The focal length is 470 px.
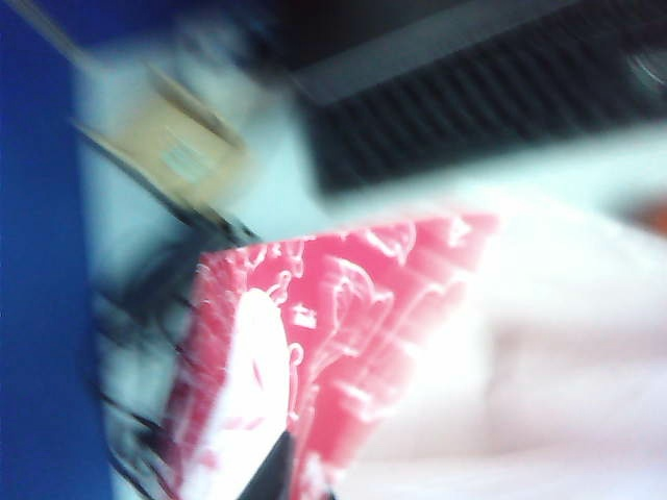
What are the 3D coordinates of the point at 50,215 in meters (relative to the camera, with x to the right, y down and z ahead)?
(-0.255, -0.032, 0.416)

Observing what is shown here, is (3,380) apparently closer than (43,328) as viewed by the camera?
Yes

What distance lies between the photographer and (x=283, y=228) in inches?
17.80

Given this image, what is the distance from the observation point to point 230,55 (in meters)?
0.466

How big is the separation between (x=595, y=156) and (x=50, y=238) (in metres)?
0.487

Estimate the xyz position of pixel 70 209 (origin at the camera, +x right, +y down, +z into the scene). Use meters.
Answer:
(-0.255, -0.039, 0.445)

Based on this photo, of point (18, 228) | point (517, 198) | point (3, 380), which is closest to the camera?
point (3, 380)

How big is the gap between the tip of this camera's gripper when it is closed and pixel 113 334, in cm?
40.4

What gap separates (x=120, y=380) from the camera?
0.435 meters

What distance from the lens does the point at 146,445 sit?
0.414 m

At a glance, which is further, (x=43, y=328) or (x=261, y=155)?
(x=261, y=155)

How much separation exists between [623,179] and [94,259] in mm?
500

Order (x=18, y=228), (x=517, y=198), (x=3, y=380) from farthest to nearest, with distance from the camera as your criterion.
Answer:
(x=517, y=198) > (x=18, y=228) > (x=3, y=380)

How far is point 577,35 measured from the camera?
0.412 meters

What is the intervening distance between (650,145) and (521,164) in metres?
0.114

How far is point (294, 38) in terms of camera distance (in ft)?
1.175

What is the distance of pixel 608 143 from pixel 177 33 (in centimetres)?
44.7

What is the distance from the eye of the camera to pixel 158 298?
1.384 ft

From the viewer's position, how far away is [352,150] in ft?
1.398

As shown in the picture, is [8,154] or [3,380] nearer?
[3,380]

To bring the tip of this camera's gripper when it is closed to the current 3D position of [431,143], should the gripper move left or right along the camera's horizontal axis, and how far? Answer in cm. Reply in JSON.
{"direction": "right", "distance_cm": 8.8}

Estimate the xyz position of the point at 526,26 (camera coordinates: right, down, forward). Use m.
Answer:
(0.163, -0.198, 0.420)

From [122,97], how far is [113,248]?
0.166 m

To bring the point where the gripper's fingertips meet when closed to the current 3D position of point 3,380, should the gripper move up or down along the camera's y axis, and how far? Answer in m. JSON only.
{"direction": "down", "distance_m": 0.050}

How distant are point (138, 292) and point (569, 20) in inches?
17.35

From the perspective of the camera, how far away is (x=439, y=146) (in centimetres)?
41.6

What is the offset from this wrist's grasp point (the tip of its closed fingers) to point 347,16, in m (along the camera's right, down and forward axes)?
(0.013, -0.207, 0.246)
